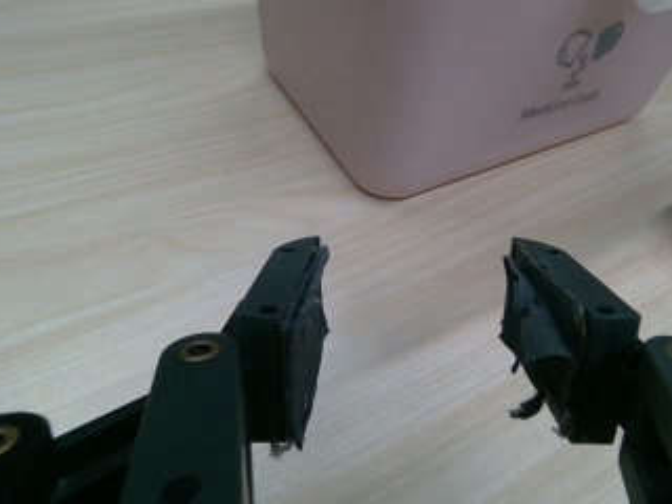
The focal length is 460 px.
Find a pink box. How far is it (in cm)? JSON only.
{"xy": [437, 87], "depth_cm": 17.2}
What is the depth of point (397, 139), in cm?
18.9
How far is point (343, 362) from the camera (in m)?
0.164
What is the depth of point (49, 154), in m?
0.216
